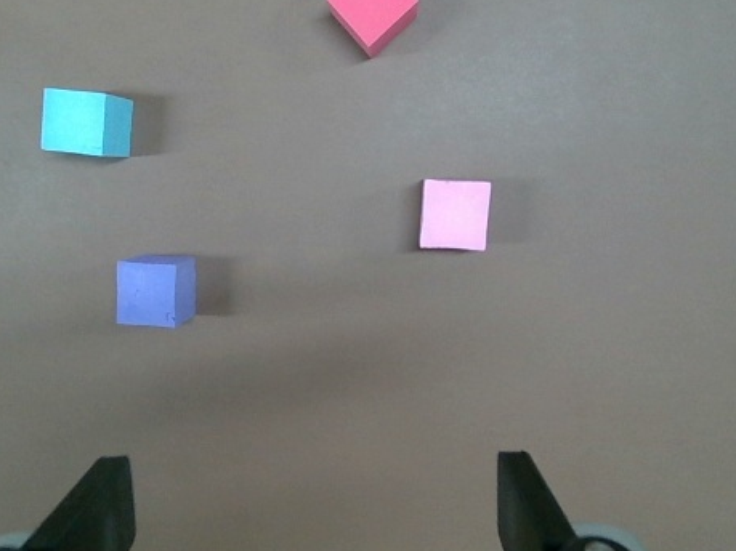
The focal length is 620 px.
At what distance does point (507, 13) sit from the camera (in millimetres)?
585

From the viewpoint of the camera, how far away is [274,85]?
61.1cm

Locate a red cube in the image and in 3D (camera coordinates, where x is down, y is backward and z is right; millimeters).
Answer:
[372, 2], at (-241, -533, 4)

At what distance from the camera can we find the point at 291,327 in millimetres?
653

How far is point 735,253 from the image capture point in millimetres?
610

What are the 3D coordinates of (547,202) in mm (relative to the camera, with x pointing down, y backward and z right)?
(-73, -613, 177)

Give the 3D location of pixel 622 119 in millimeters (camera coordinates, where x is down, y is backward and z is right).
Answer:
(-152, -595, 247)

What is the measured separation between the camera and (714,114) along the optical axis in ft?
1.930

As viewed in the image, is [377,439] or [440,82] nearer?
[440,82]

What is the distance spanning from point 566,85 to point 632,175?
0.357 ft

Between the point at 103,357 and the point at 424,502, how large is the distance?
14.89 inches

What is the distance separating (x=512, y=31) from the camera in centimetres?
58.7

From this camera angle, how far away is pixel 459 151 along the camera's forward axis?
61.0 centimetres

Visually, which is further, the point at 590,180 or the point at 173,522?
the point at 173,522

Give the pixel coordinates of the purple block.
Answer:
(154,290)

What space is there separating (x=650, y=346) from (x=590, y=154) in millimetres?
203

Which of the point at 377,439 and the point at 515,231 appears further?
the point at 377,439

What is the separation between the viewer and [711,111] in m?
0.588

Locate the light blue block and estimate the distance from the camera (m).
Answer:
(85, 120), 0.570 m

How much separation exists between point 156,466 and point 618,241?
544 millimetres
